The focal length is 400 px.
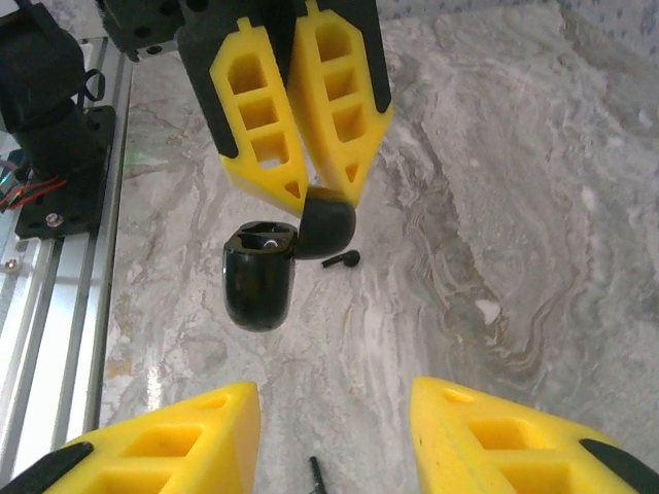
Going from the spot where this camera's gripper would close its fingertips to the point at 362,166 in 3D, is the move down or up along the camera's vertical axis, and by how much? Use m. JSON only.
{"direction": "up", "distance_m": 0.061}

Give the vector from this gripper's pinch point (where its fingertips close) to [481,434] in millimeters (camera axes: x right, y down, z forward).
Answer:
(26, -2, -23)

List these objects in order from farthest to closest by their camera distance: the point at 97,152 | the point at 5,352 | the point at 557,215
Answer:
the point at 97,152, the point at 557,215, the point at 5,352

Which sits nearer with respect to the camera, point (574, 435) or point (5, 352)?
point (574, 435)

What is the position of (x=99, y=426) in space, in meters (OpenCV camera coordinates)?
(-0.156, 0.121, 0.267)

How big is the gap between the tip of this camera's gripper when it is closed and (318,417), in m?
0.19

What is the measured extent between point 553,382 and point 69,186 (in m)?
0.46

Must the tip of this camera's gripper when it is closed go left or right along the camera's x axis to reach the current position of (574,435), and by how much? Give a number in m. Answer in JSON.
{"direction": "right", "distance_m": 0.038}

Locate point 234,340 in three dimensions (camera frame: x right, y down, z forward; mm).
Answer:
(-74, 71, 304)

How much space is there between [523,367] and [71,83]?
17.34 inches

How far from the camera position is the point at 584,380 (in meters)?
0.28

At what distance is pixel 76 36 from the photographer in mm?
591

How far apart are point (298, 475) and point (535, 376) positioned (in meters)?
0.18

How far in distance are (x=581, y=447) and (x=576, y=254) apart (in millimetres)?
342

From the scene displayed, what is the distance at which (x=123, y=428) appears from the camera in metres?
0.07

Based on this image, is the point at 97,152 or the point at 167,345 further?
the point at 97,152

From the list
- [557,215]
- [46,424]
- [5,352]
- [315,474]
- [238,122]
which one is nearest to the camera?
[238,122]

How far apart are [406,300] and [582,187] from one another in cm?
23.3

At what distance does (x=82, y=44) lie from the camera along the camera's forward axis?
592 millimetres

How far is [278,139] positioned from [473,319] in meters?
0.25

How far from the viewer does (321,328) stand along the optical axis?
1.015 ft

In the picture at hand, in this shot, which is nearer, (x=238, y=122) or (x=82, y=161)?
(x=238, y=122)

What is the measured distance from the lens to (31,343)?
0.30 metres

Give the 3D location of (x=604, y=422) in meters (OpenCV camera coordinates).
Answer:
(0.182, 0.117, 0.266)

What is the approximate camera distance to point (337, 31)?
123 millimetres

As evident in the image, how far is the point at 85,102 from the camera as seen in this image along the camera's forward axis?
49.5 centimetres

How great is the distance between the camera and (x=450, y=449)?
0.211 ft
